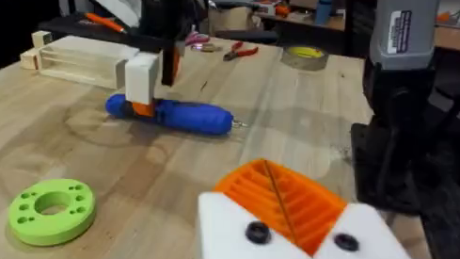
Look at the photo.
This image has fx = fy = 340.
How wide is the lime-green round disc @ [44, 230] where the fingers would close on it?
My estimate is 8.7 centimetres.

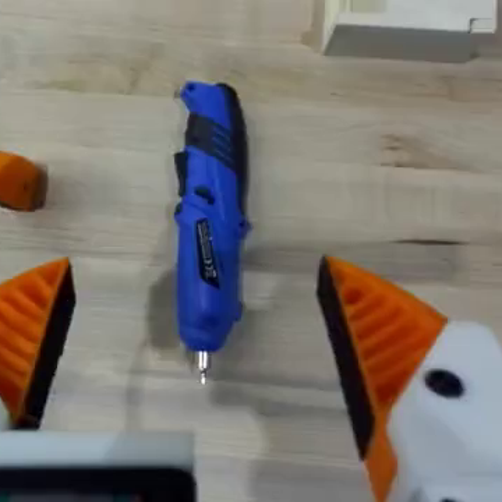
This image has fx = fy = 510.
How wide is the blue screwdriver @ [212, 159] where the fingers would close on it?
My estimate is 5.2 centimetres.

